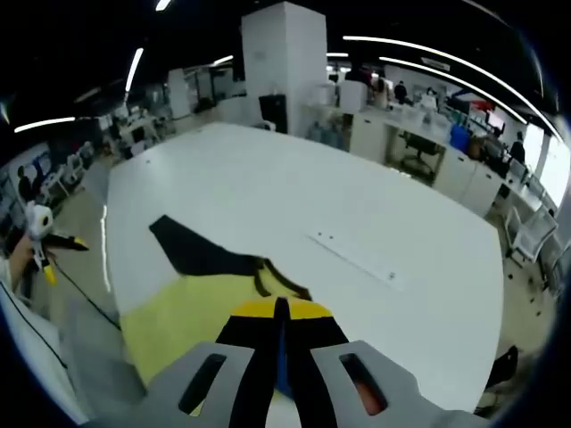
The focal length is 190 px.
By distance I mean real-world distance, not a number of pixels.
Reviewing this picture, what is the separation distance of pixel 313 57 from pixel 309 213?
9.993 ft

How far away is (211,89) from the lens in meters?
5.13

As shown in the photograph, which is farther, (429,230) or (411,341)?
(429,230)

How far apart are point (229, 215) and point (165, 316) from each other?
1.215 feet

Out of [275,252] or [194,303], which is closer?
[194,303]

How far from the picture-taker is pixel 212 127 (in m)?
1.57

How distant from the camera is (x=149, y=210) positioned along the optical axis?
25.38 inches

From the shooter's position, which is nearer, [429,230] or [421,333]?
[421,333]

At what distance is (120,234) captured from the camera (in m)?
0.54

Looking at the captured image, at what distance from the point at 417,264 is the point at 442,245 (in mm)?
154

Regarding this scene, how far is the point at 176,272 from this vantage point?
0.43 metres

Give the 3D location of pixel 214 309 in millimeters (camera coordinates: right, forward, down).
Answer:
(-149, 359, 210)

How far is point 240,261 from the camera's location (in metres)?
0.46

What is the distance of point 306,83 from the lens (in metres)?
2.44

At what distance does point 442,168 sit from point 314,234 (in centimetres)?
201.7

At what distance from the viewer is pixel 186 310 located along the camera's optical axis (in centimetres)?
35.3

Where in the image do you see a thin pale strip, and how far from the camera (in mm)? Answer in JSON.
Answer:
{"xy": [357, 257], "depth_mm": 455}

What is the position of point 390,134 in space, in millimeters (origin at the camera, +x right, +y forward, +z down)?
(1449, 2078, -1078)
